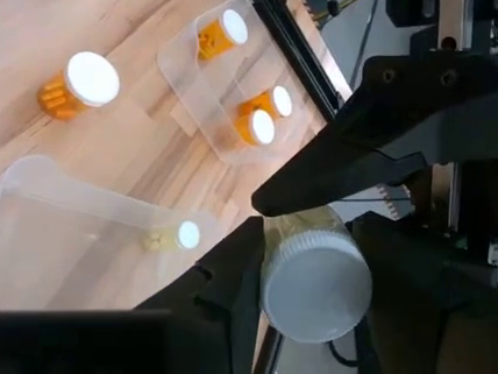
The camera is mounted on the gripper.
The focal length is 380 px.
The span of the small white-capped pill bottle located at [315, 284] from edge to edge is 2.6 cm.
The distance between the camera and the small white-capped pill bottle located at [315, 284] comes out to 9.1 cm.
